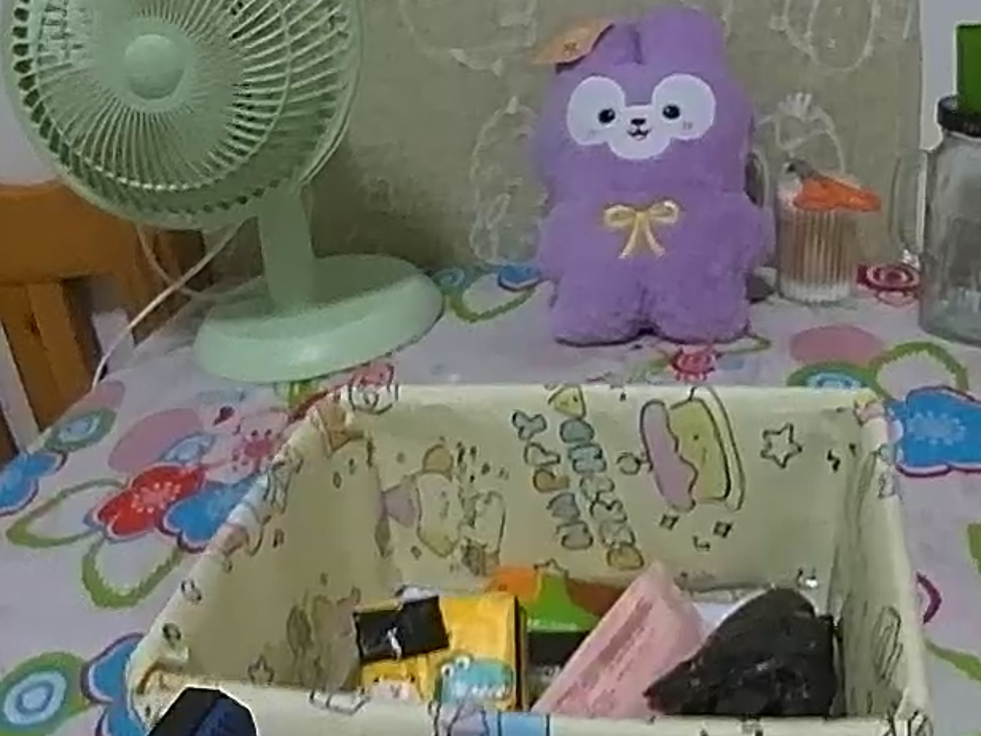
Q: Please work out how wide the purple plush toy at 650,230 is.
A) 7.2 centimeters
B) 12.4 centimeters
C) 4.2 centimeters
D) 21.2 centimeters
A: B) 12.4 centimeters
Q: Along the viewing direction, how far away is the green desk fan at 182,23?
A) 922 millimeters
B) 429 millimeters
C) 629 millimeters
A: B) 429 millimeters
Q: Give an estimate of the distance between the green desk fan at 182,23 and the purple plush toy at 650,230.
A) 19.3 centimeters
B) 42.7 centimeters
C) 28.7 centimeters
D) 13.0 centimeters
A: C) 28.7 centimeters
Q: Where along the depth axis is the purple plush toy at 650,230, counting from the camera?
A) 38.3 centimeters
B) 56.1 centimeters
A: B) 56.1 centimeters
